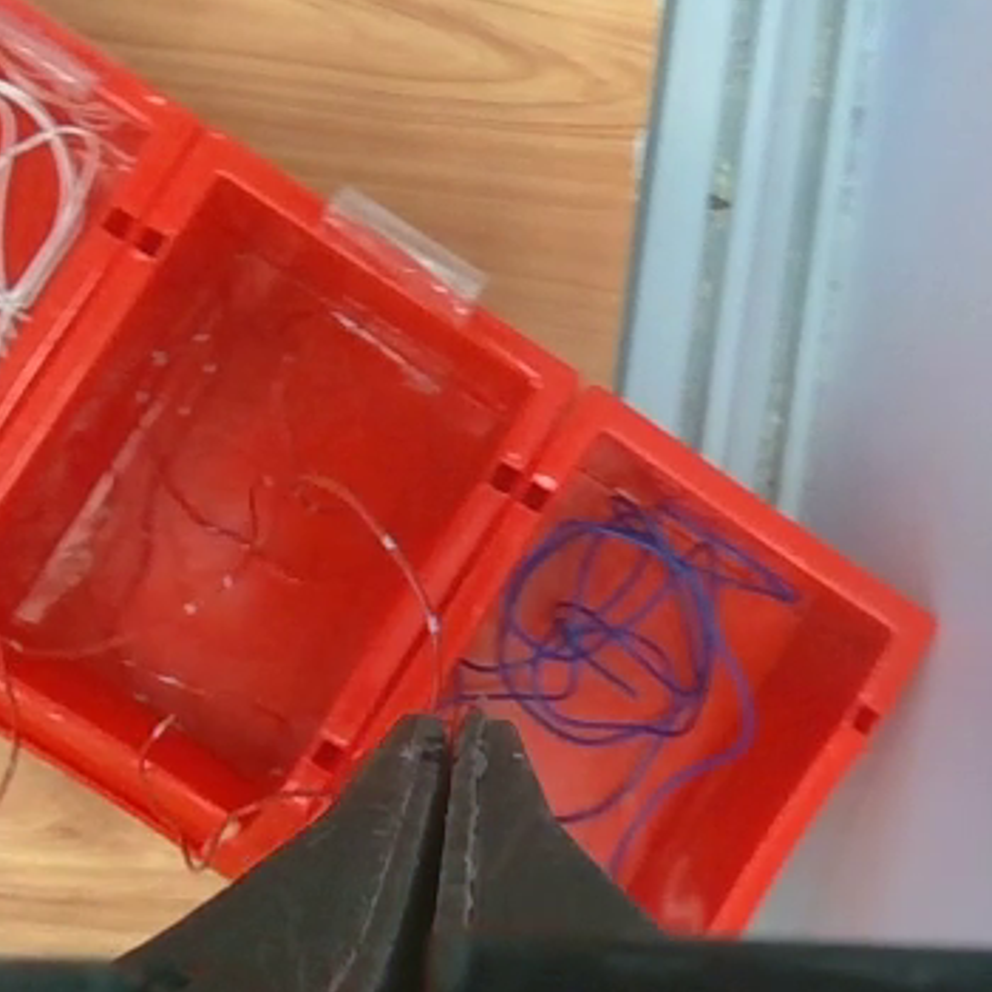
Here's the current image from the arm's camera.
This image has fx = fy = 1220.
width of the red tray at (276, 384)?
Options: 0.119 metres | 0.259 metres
0.119 metres
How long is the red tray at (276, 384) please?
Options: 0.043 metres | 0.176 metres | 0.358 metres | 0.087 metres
0.176 metres
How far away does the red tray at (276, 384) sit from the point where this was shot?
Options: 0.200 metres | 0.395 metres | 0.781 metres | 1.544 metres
0.395 metres
